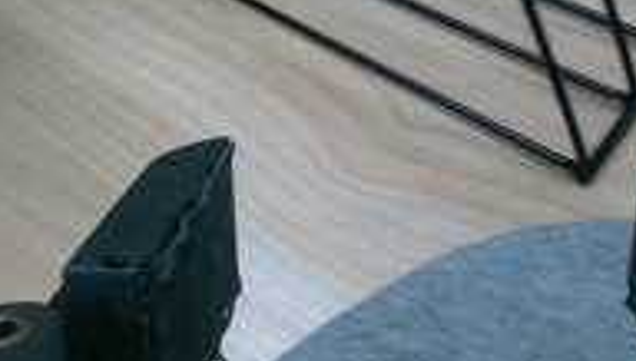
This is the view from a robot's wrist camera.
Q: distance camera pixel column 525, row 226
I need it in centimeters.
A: 20.2 centimeters.
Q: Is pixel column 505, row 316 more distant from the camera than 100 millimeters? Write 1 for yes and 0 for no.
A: 1
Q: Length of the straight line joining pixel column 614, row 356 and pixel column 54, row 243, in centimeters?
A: 16.0 centimeters.
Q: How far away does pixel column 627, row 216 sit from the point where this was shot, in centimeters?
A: 19.9 centimeters.
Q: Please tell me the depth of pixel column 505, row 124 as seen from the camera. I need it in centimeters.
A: 22.3 centimeters.
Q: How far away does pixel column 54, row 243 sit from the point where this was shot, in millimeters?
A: 221 millimeters.
